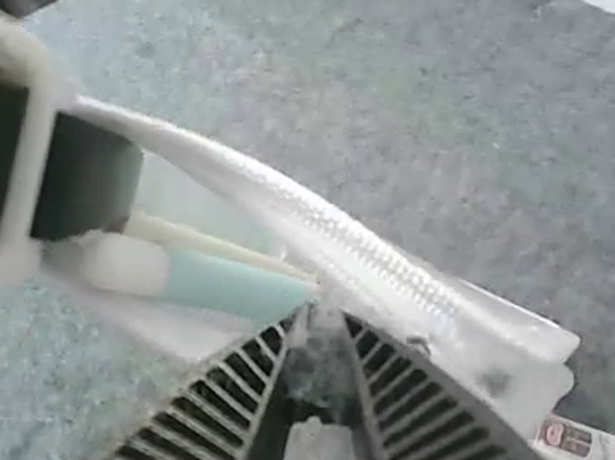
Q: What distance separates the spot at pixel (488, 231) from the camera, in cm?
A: 38.0
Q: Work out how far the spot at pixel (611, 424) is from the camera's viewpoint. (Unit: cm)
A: 30.7
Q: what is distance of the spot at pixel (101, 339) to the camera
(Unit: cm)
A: 36.9
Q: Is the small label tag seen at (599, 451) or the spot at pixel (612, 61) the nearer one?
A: small label tag seen at (599, 451)
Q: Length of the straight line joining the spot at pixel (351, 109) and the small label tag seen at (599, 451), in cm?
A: 25.5
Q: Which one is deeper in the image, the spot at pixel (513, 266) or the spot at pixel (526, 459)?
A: spot at pixel (513, 266)
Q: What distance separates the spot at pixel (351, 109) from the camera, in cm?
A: 45.7
